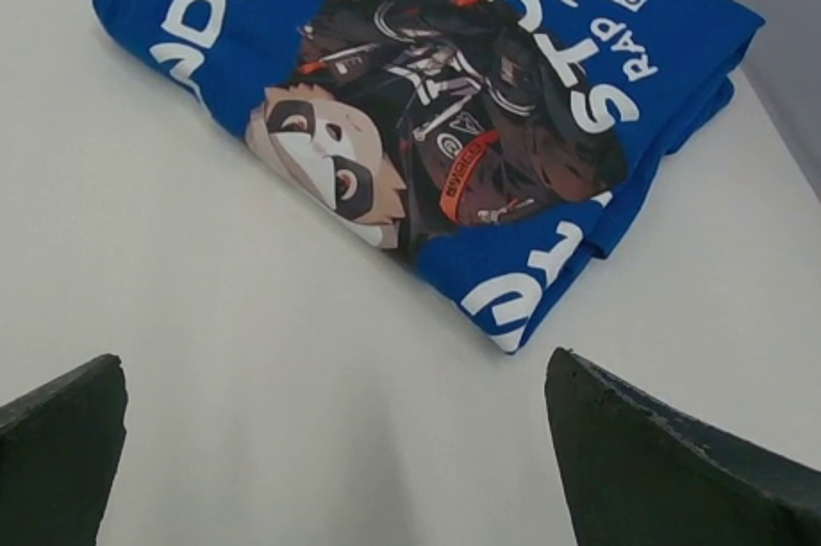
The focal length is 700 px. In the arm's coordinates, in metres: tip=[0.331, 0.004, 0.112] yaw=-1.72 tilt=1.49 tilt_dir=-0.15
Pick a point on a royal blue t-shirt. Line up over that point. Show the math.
Royal blue t-shirt: pixel (431, 74)
Spot straight below the gripper: (322, 508)
Gap right in the picture ~ 0.040 m
Gap up in the picture ~ 0.168 m
Picture right, in the arm's axes = (cos(yaw), sin(yaw)) = (cos(-1.72), sin(-1.72)) = (-0.149, -0.989)
Picture up, in the arm's axes = (-sin(yaw), cos(yaw)) = (0.989, -0.149)
Move = gap right * picture right + gap up * picture up = 0.040 * (-0.149, -0.989) + 0.168 * (0.989, -0.149) = (0.160, -0.065) m
Target = tip + move = (0.331, 0.004) + (0.160, -0.065) = (0.491, -0.061) m
Distance to move = sqrt(0.160**2 + (-0.065)**2) = 0.173 m
Lined up before moving (within 0.02 m)? 0.173 >= 0.02, so no
